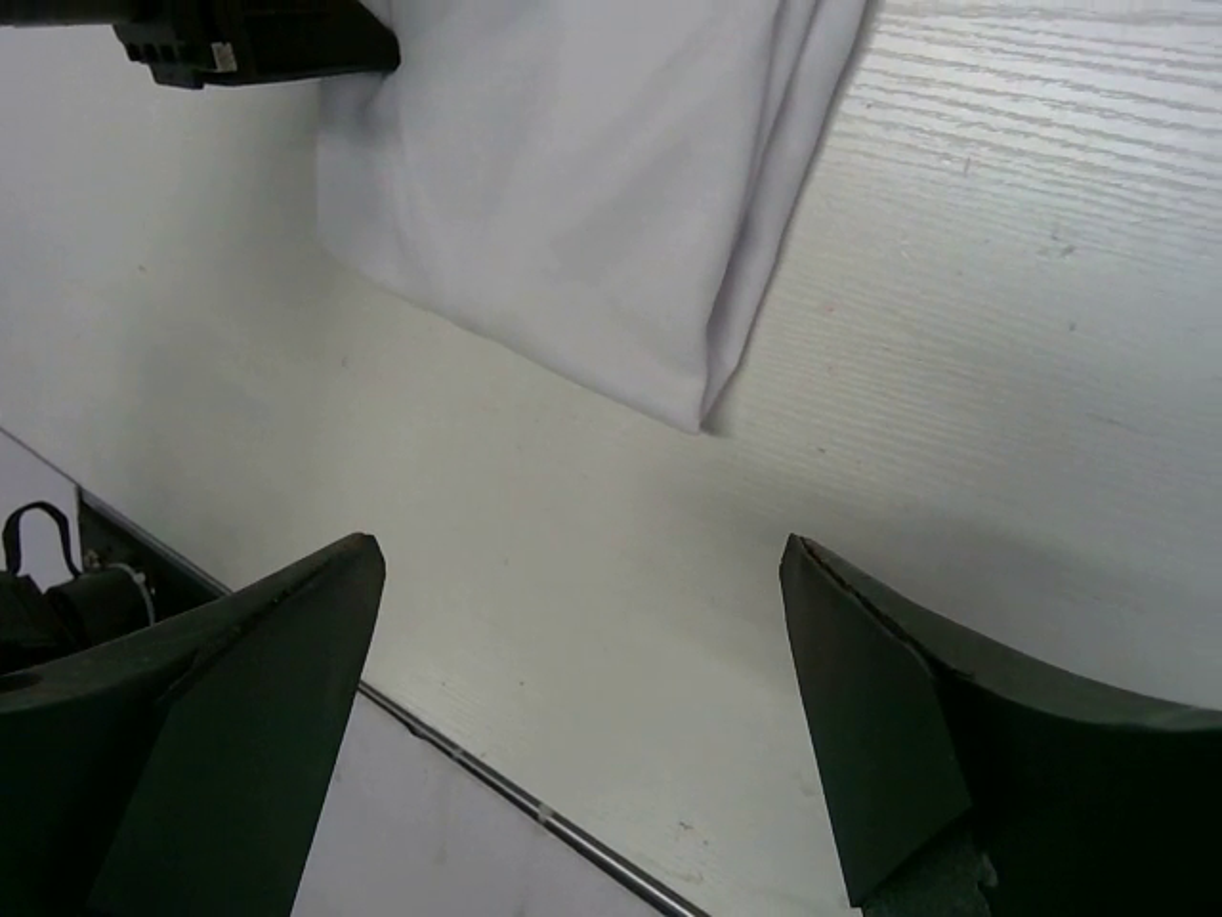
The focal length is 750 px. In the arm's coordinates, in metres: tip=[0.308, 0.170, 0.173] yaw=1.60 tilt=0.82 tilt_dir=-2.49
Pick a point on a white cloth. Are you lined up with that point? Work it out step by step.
White cloth: at (569, 176)
Spot straight below the gripper: (820, 426)
Error right in the picture ≈ -0.108 m
Error up in the picture ≈ 0.094 m
Picture right, in the arm's axes = (cos(yaw), sin(yaw)) = (cos(1.60), sin(1.60)) = (-0.029, 1.000)
Picture up, in the arm's axes = (-sin(yaw), cos(yaw)) = (-1.000, -0.029)
Move = error right · picture right + error up · picture up = -0.108 · (-0.029, 1.000) + 0.094 · (-1.000, -0.029) = (-0.091, -0.111) m
New position = tip + move = (0.308, 0.170) + (-0.091, -0.111) = (0.217, 0.059) m
Distance to move = √((-0.091)² + (-0.111)²) = 0.144 m
Lined up (within 0.02 m)? 0.144 ≥ 0.02, so no
